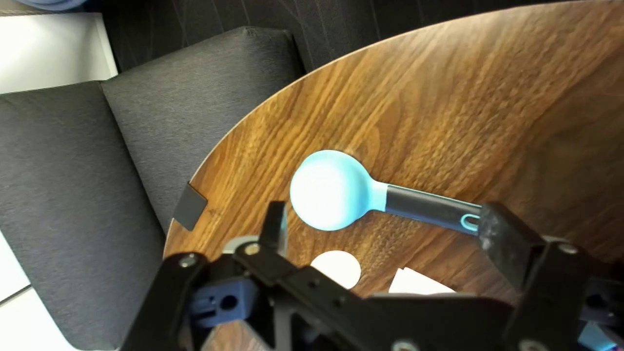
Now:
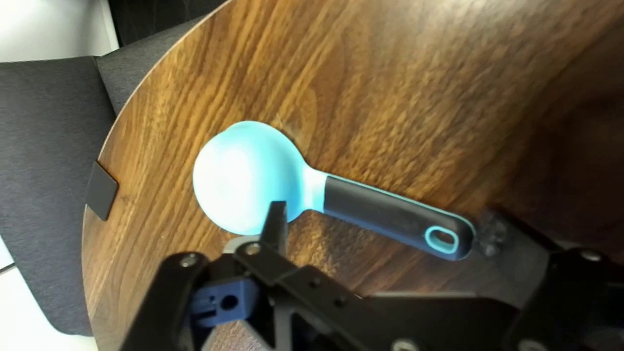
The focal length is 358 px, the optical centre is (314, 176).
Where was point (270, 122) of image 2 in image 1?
[343, 150]
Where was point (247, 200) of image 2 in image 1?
[334, 205]
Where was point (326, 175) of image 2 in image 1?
[387, 185]
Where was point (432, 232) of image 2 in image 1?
[465, 218]
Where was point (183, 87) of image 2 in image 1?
[273, 128]
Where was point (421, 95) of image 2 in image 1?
[453, 130]
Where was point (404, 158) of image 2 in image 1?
[442, 171]
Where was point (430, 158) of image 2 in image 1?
[460, 170]
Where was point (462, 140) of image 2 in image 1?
[482, 158]
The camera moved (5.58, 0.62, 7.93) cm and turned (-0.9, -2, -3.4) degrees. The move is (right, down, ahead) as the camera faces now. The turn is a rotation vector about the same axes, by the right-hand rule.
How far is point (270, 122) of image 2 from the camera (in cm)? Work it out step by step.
Same point in image 1: (343, 150)
Lens distortion: small
With the camera's turn undone = (343, 150) rotated by (0.9, 2, 3.4) degrees = (357, 146)
Parallax in x = 357 - 270 = 87 px
Pixels from centre = 357 - 314 = 43 px
Depth = (focal length · move right - pixels from centre · move ahead) / parallax = (358 · 5.58 - 43 · 7.93) / 87 = (1997.64 - 340.99) / 87 = 1656.65 / 87 = 19.0 cm
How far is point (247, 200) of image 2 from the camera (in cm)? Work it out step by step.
Same point in image 1: (334, 205)
Lens distortion: small
With the camera's turn undone = (334, 205) rotated by (0.9, 2, 3.4) degrees = (345, 201)
Parallax in x = 345 - 247 = 98 px
Pixels from centre = 345 - 314 = 31 px
Depth = (focal length · move right - pixels from centre · move ahead) / parallax = (358 · 5.58 - 31 · 7.93) / 98 = (1997.64 - 245.83) / 98 = 1751.81 / 98 = 17.9 cm
